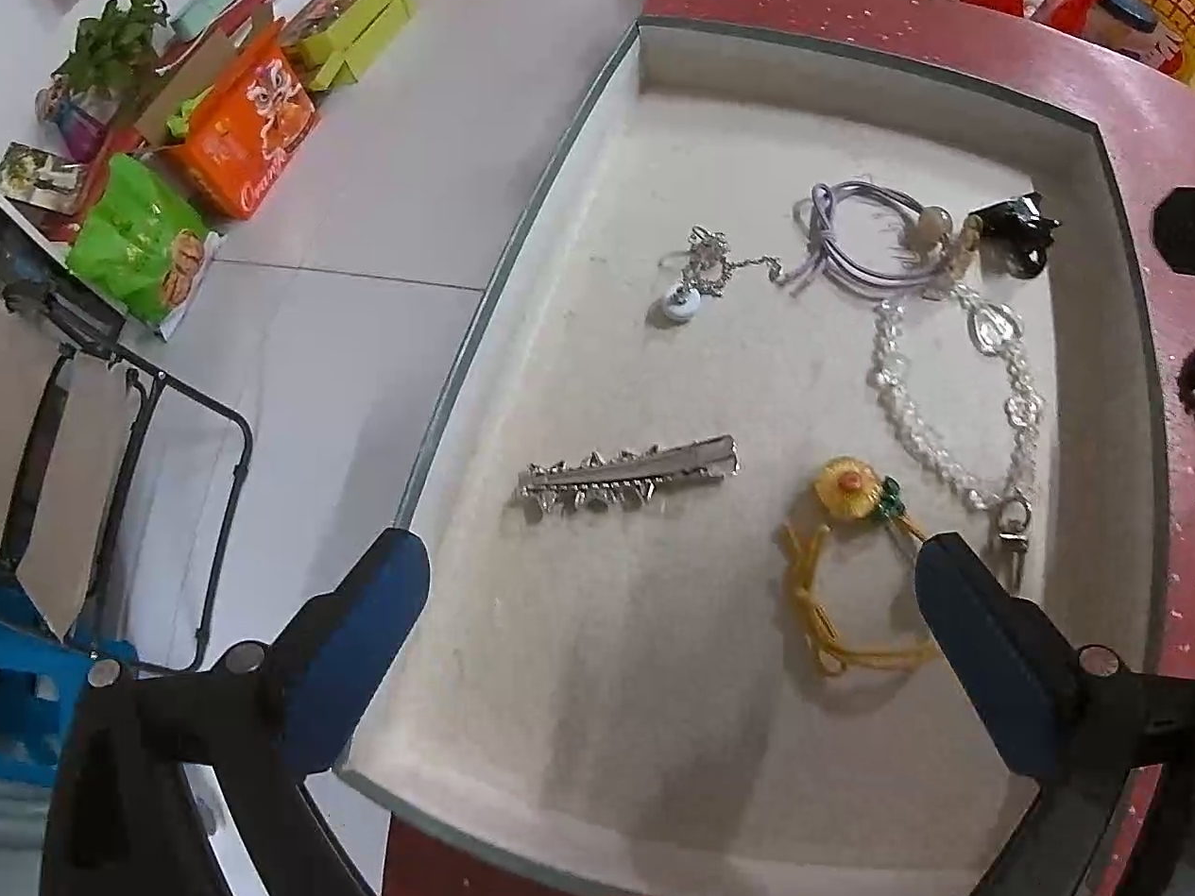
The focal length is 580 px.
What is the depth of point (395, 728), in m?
0.127
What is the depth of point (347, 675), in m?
0.070
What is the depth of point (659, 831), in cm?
12.4
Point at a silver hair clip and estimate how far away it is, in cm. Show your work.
Position in the image: (602, 481)
Edge pixels: (516, 492), (738, 463)
Size in pixels = sqrt((738 - 516)^2 + (492 - 463)^2) = 224 px
Physical size ≈ 6.6 cm
Depth = focal length * physical size / size in pixels = 580 * 6.6 / 224 = 17.1 cm
